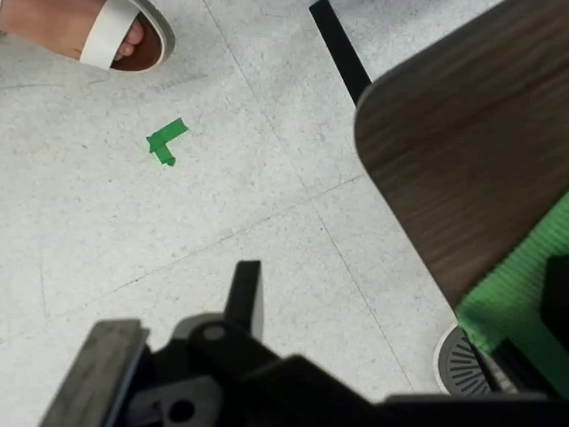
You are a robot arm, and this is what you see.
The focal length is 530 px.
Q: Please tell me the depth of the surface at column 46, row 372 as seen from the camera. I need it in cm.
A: Around 114.4 centimetres.
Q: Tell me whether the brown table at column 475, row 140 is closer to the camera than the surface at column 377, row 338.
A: Yes.
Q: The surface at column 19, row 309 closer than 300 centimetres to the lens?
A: Yes.
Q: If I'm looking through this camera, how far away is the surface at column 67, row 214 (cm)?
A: Somewhere near 101.1 centimetres.
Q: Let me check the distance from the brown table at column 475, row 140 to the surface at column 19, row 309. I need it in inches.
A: Somewhere around 44.6 inches.
